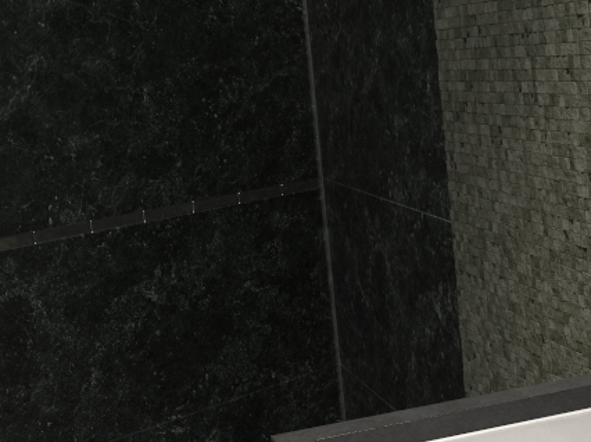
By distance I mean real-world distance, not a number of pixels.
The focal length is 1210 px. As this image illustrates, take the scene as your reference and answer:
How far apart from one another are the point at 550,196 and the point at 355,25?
111 cm

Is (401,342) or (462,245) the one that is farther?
(401,342)

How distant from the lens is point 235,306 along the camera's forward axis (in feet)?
10.9

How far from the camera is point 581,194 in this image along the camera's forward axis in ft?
6.17

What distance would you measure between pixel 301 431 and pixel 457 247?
3.90 ft

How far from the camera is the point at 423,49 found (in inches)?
99.2

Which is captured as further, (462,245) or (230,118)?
(230,118)

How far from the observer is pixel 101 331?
3062 mm

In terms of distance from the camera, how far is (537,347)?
2.13m

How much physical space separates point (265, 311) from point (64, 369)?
0.61 m

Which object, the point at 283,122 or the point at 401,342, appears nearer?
the point at 401,342

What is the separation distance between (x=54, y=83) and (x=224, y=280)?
0.70m

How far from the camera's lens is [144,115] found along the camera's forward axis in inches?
122

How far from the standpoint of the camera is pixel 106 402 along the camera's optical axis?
308cm

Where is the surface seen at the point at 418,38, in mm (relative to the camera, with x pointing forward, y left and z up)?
(2544, -259, 387)

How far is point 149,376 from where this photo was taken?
316cm

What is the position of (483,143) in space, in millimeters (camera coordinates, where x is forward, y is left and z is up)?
(2255, -353, 146)

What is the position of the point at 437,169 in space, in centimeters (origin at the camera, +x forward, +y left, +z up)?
(253, -30, 11)

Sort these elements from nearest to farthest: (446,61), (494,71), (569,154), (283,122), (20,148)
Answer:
1. (569,154)
2. (494,71)
3. (446,61)
4. (20,148)
5. (283,122)

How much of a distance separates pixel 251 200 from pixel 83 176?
1.67ft

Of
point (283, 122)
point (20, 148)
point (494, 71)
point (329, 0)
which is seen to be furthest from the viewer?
point (283, 122)

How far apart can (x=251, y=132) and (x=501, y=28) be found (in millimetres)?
1307

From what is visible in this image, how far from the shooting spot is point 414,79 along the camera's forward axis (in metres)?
2.60
